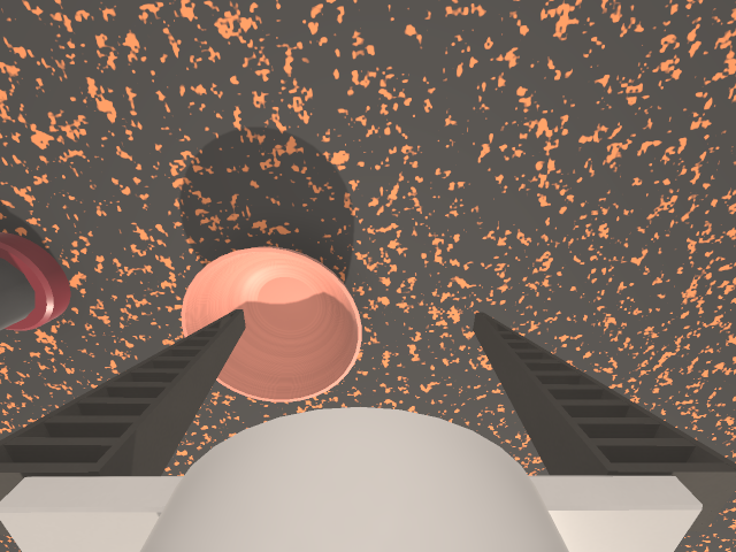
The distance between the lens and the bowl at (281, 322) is 12 inches.
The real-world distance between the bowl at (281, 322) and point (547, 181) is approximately 11 inches.
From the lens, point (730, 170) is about 10 inches away.
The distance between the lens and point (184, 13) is 8 inches.
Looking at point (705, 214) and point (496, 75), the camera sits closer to point (496, 75).
